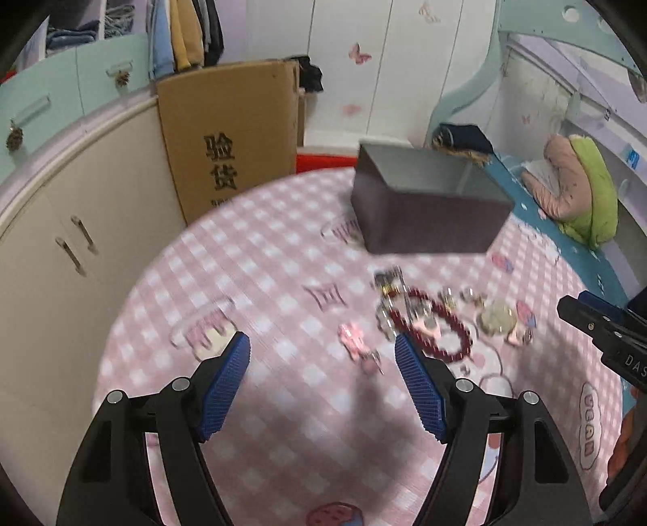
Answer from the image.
What is the distance between the camera and the point at [169, 321]? Tell me briefly.
Answer:
Estimated at 157mm.
What is the distance between the camera and the point at [404, 132]? Tell me briefly.
Answer:
Estimated at 1344mm.
What is the distance between the camera and the point at [271, 247]? Tell me briefly.
Answer:
Estimated at 213mm.
